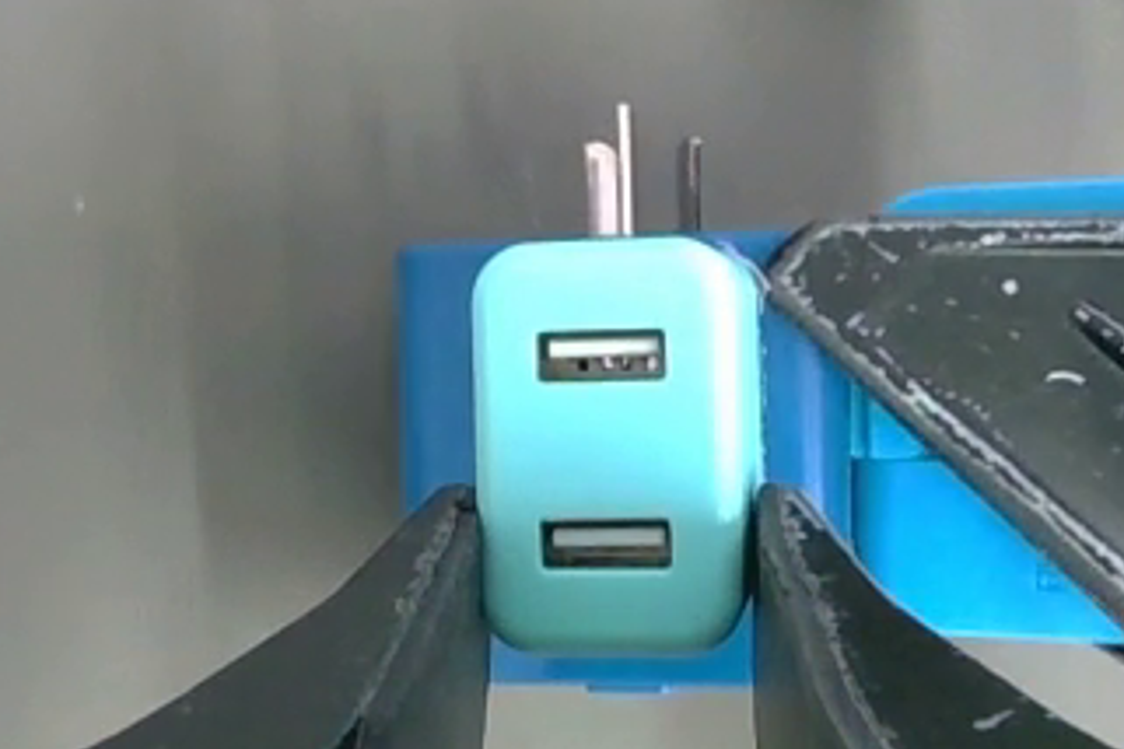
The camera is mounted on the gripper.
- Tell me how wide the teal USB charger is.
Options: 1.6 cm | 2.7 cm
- 2.7 cm
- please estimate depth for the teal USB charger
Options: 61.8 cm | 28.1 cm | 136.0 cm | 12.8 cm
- 12.8 cm
